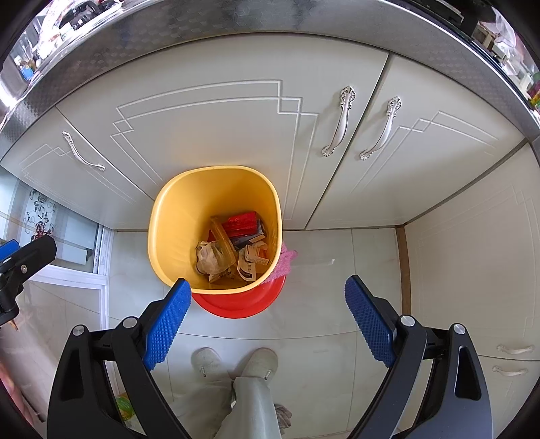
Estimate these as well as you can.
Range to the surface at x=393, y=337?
6.2cm.
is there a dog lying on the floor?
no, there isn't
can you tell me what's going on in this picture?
a gripper is held over a yellow bin with some wrappers and other rubbish in it, on a tiled floor in front of pale kitchen cabinets, with someone's feet below.
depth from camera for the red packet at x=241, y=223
49.0cm.
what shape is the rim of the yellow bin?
a rounded square
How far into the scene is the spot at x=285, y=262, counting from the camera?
52.8cm.
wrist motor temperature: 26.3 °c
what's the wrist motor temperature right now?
the wrist motor is at 26.3 °c.
